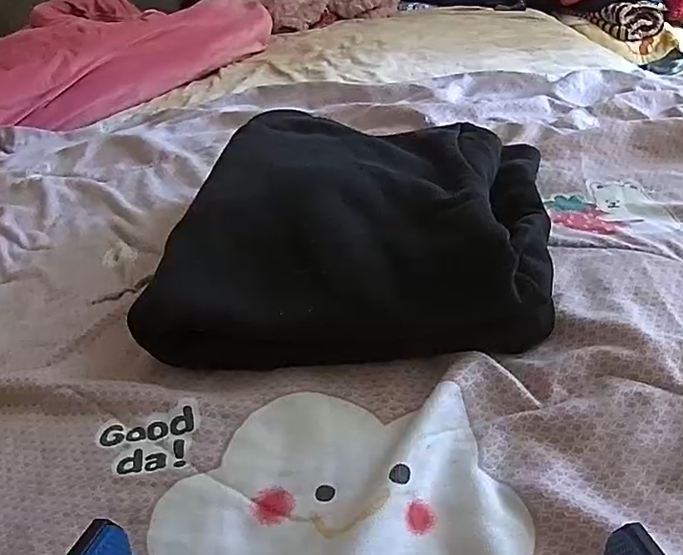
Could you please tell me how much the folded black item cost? I'm sorry, but the photo doesn't show its price.
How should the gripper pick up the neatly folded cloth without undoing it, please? Please slide one jaw beneath the folded layers, close gently on the whole stack, and lift it slowly while keeping it level.
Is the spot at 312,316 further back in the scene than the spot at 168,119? No
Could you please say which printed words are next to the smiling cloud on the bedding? The words "Good da!"
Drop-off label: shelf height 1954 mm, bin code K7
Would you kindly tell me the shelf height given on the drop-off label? 1954 mm
